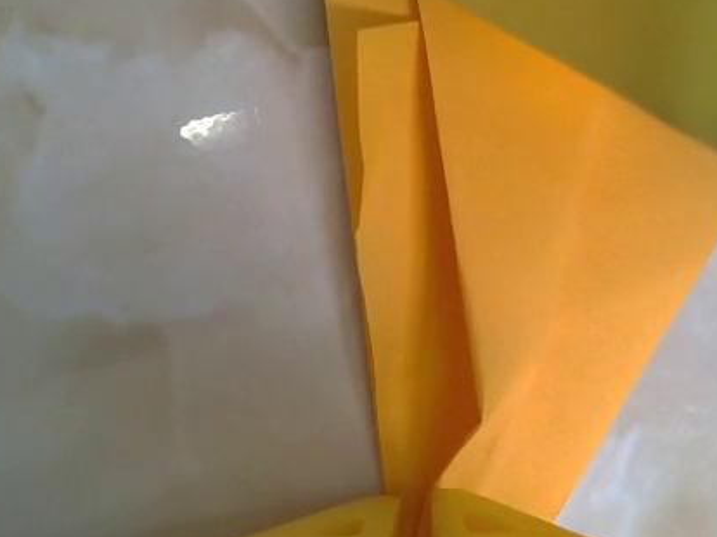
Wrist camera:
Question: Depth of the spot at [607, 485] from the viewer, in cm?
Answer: The depth is 10.9 cm.

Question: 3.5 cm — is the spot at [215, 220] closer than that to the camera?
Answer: Nope.

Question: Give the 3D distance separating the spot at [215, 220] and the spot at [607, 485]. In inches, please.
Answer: It comes to 3.0 in.

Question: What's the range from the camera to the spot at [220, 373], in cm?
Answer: It's 8.0 cm away.

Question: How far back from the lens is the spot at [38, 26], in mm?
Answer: The camera is 67 mm from the spot at [38, 26].

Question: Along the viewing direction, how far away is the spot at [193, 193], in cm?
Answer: It's 7.5 cm away.

